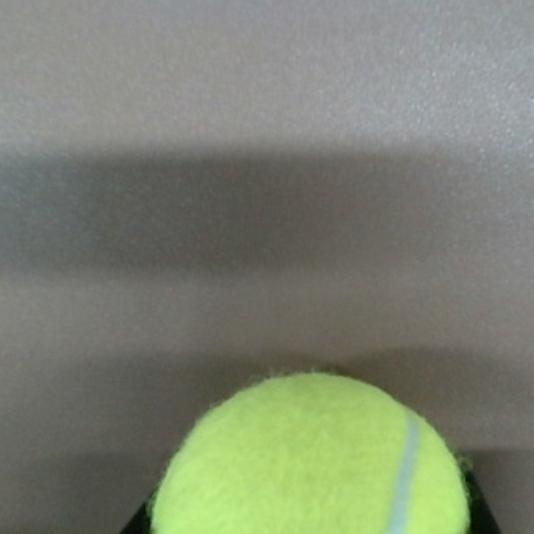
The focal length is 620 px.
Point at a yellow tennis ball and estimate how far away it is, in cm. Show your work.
Pixel: (312, 514)
Opposite edges: (151, 514), (467, 514)
Apparent span = 467 - 151 = 316 px
Actual span ≈ 6.0 cm
Distance from the camera = focal length · actual span / apparent span = 620 · 6.0 / 316 = 11.8 cm
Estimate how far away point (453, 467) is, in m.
0.12
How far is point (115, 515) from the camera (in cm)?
16.3
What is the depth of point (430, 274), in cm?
15.1
